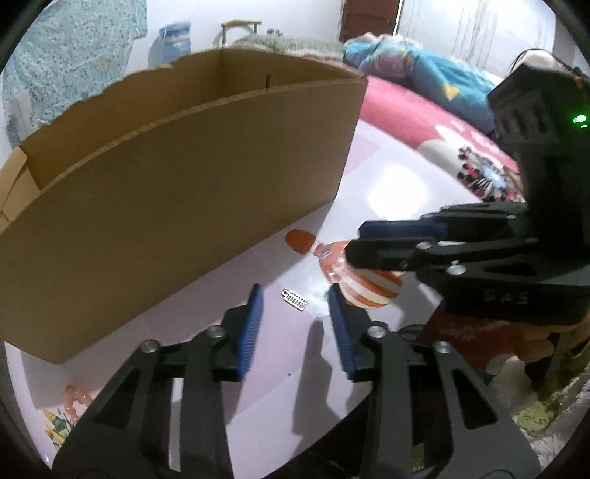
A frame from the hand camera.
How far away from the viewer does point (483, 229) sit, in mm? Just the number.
105
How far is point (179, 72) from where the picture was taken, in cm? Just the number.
18.8
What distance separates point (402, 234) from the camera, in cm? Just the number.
12.5
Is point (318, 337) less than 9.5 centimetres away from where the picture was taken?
Nope
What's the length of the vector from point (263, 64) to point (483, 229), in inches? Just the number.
8.9
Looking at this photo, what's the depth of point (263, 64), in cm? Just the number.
16.9
